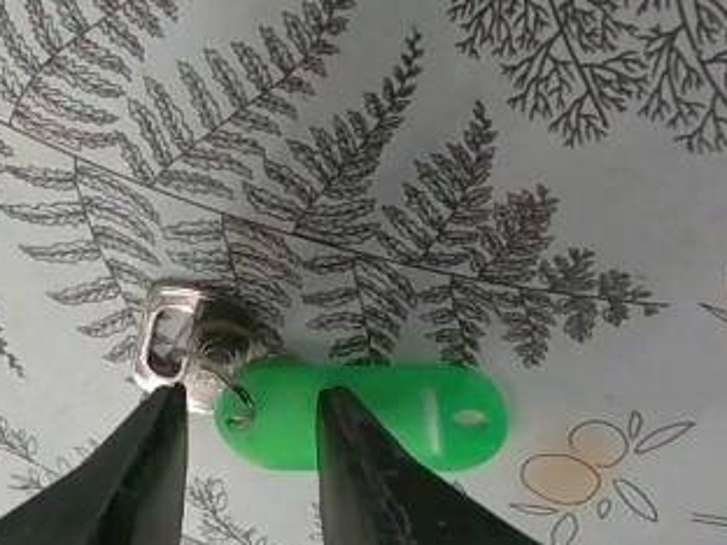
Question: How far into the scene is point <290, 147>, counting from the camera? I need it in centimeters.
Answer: Around 13.2 cm

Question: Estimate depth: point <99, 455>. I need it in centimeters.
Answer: Around 10.8 cm

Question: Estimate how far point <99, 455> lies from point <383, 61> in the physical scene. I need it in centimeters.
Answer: Around 6.3 cm

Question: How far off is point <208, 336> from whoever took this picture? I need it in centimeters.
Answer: Around 15.2 cm

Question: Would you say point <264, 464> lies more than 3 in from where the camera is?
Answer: Yep

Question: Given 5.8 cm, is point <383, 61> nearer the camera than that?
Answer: Nope

